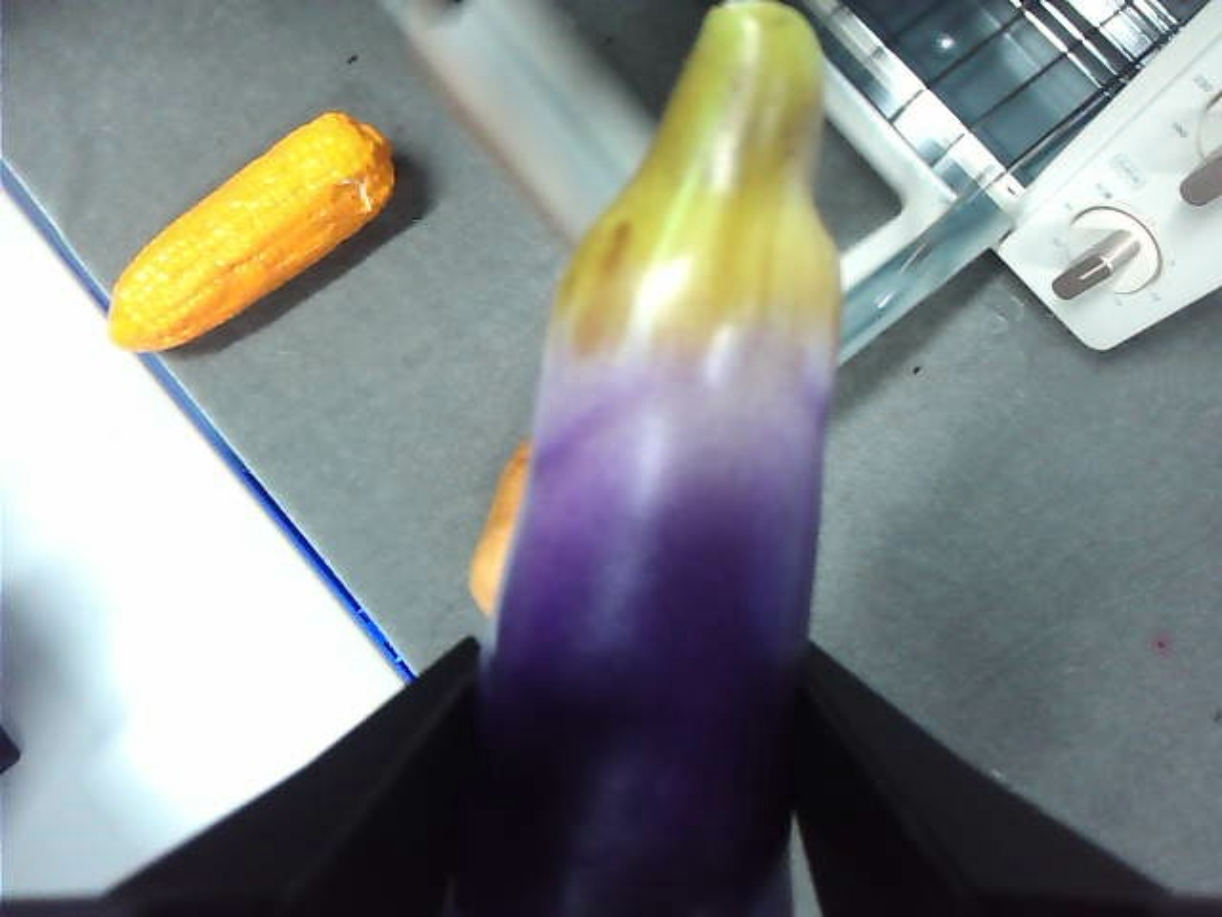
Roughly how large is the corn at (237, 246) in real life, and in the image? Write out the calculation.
Actual span ≈ 13.7 cm
Edge pixels: (113, 339), (382, 138)
Span in the image = sqrt((382 - 113)^2 + (339 - 138)^2) = 336 px
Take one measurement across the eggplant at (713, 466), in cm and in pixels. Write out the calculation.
Actual span ≈ 3.3 cm
Edge pixels: (532, 452), (820, 475)
Span in the image = sqrt((820 - 532)^2 + (475 - 452)^2) = 289 px
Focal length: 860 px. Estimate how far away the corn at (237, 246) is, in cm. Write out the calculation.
Distance from the camera = focal length * actual span / span in the image = 860 * 13.7 / 336 = 35.1 cm
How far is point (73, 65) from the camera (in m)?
0.40
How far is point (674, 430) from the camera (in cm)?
9.0
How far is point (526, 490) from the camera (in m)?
0.10
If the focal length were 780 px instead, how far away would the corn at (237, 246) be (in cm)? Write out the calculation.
Distance from the camera = focal length * actual span / span in the image = 780 * 13.7 / 336 = 31.8 cm
